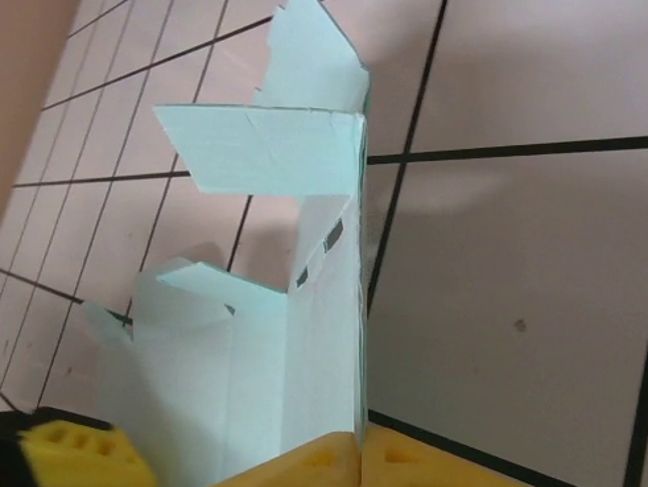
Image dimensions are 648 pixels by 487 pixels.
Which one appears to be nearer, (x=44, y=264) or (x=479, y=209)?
(x=479, y=209)

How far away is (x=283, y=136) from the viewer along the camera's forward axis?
11.7 centimetres

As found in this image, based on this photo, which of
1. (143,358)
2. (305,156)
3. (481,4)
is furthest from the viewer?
(143,358)

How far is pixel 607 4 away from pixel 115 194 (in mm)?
359

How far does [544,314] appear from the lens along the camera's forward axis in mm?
152

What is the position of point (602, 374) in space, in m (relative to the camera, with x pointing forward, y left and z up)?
(0.136, -0.075, -0.035)

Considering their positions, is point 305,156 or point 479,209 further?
point 479,209

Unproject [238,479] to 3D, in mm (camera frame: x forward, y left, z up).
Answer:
(71, 12, -33)

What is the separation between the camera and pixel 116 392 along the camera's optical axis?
31.1 cm

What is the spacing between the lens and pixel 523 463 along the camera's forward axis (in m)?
0.143

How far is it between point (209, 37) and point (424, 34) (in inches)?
8.17

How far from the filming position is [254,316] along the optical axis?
0.773 feet

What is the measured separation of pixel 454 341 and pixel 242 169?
9.0 centimetres

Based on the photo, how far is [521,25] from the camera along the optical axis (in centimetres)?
19.1

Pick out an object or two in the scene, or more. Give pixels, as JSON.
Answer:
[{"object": "paper box", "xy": [309, 341]}]

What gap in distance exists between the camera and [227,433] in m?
0.224

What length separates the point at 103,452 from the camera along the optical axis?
0.251 m
